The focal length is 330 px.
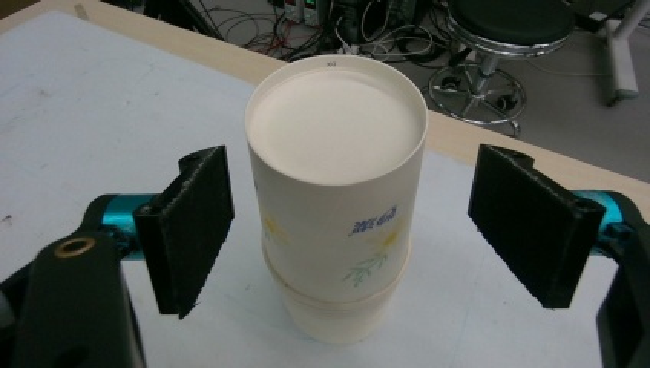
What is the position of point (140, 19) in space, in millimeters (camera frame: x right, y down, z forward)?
(-281, -253, 505)

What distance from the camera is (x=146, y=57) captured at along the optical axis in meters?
0.418

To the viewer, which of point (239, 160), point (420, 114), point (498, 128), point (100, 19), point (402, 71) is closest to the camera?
point (420, 114)

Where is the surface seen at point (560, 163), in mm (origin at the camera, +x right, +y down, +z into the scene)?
(231, -21, 323)

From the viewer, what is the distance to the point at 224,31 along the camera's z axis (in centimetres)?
167.8

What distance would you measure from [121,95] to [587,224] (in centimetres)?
43.4

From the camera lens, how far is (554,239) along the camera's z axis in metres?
0.075

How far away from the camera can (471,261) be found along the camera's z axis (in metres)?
0.253

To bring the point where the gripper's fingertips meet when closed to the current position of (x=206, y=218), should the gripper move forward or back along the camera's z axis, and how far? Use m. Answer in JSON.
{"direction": "back", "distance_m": 0.020}

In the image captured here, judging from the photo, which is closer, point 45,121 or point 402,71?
point 45,121

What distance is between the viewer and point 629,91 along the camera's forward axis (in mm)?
1210

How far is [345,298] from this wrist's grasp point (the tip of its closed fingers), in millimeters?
46

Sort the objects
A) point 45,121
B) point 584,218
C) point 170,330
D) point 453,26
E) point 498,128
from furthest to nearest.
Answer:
point 498,128 → point 453,26 → point 45,121 → point 170,330 → point 584,218

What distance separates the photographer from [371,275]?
126 millimetres

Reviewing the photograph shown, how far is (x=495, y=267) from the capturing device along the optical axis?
25.0cm

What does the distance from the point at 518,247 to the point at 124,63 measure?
1.553 ft

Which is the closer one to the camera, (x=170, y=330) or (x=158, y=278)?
(x=158, y=278)

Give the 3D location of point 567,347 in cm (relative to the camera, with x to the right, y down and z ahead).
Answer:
(16.1, 10.7, 21.7)

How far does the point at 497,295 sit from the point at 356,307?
14.6 centimetres

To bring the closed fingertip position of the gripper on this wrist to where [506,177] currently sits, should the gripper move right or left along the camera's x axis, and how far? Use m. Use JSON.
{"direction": "right", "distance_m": 0.042}

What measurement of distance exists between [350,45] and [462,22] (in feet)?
2.378

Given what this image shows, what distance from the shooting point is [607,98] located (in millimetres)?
1281

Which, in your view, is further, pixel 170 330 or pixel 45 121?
pixel 45 121

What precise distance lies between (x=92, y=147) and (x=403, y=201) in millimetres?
346

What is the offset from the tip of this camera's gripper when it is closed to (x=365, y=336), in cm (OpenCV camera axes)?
(1.9, 9.2, 10.7)

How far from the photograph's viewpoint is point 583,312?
230mm
